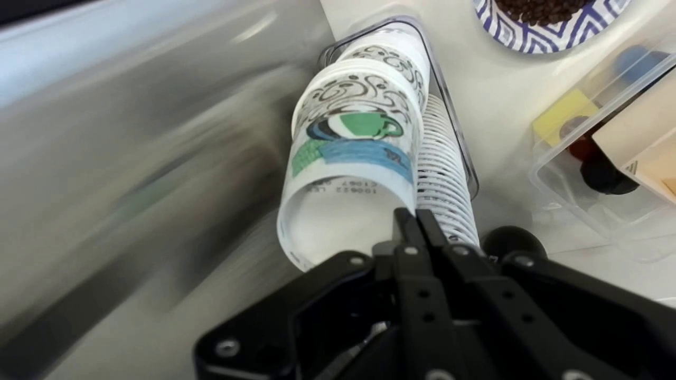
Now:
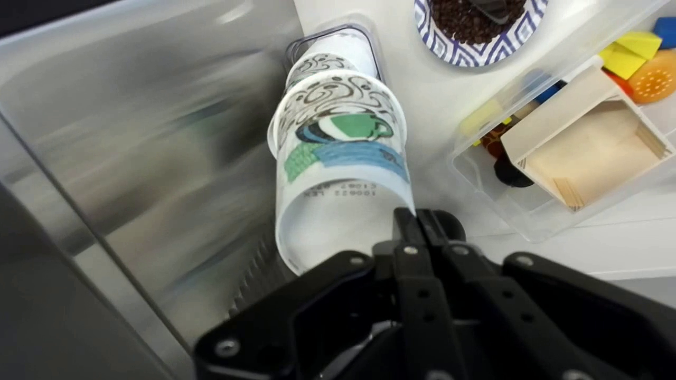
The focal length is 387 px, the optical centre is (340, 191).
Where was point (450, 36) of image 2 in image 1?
[516, 18]
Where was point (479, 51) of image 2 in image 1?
[557, 33]
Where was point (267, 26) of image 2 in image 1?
[294, 32]
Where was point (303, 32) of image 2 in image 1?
[334, 36]
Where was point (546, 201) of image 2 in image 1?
[652, 211]
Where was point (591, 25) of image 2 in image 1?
out of view
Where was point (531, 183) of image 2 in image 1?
[634, 189]
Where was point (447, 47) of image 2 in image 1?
[514, 32]
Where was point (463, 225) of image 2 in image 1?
[541, 240]
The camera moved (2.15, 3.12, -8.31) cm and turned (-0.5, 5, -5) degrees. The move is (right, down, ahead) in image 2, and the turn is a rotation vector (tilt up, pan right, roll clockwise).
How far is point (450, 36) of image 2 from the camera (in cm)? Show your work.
Same point in image 1: (516, 18)
Lens distortion: small
With the camera's turn undone = (516, 18) rotated by (0.5, -5, 5) degrees = (491, 34)
Disparity in x = 491 − 450 = 41 px
Pixels from centre = 491 − 340 = 151 px
Depth = (focal length × move right − pixels from centre × move ahead) / disparity = (387 × 2.15 − 151 × (-8.31)) / 41 = (832.05 − (-1254.81)) / 41 = 2086.86 / 41 = 50.9 cm
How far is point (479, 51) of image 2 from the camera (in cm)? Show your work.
Same point in image 1: (557, 33)
Lens distortion: small
With the camera's turn undone = (557, 33) rotated by (0.5, -5, 5) degrees = (528, 54)
Disparity in x = 528 − 479 = 49 px
Pixels from centre = 528 − 340 = 188 px
Depth = (focal length × move right − pixels from centre × move ahead) / disparity = (387 × 2.15 − 188 × (-8.31)) / 49 = (832.05 − (-1562.28)) / 49 = 2394.33 / 49 = 48.9 cm
